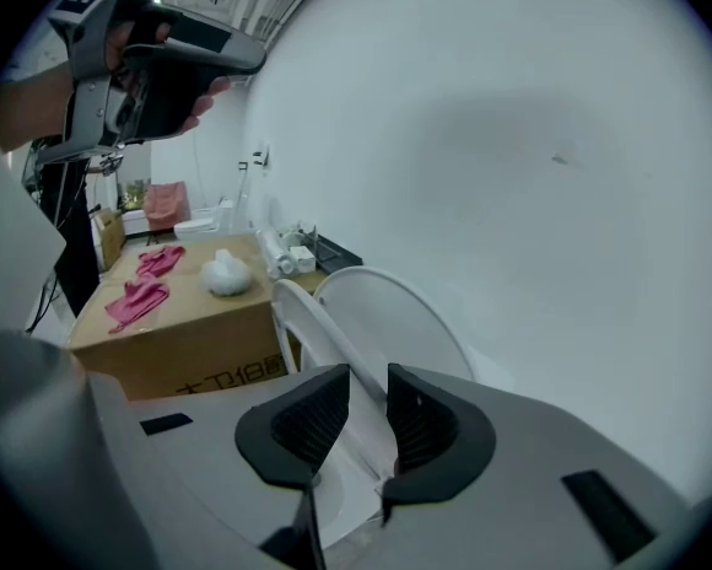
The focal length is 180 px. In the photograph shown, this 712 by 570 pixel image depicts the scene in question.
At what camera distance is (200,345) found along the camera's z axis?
0.35 m

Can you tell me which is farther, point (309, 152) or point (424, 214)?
point (309, 152)

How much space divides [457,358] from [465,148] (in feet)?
1.18

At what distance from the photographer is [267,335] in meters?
0.46

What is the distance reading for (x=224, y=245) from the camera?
68.4 cm

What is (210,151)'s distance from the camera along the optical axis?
218.2 cm

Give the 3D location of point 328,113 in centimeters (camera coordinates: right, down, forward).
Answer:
(-11.4, -65.8, 55.5)

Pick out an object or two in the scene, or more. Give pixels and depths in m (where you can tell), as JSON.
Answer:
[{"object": "cardboard box", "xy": [173, 338]}, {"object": "seat", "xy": [296, 326]}, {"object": "lid", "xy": [389, 312], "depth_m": 0.219}, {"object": "white fluffy ball", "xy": [225, 273], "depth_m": 0.419}]

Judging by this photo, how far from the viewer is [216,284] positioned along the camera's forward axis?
0.41 m

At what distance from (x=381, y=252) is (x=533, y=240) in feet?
1.16

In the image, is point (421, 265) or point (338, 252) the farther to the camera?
point (338, 252)

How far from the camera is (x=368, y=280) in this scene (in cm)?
22.8

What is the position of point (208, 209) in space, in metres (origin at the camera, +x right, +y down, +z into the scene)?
(-2.396, -1.185, 2.426)

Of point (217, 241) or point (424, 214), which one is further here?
point (217, 241)

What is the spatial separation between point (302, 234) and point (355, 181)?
28.8cm

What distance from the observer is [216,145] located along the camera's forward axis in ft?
7.12

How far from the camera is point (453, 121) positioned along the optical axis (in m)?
0.26

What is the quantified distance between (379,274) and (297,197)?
841mm
